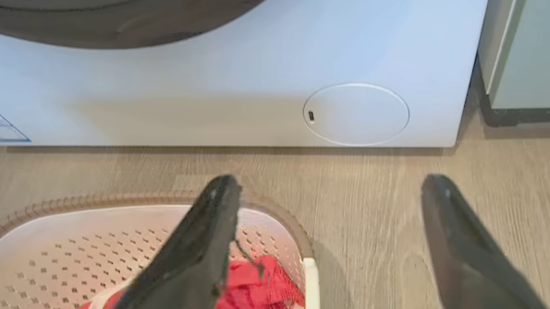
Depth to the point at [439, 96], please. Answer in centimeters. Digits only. 43
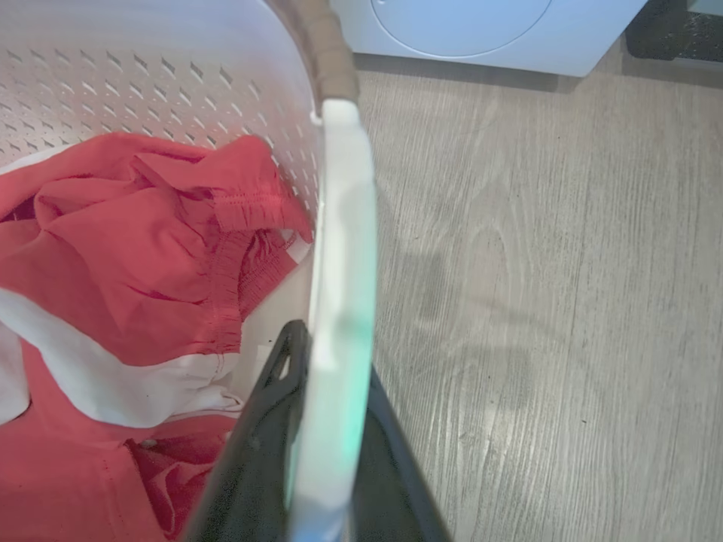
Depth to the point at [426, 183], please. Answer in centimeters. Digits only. 34
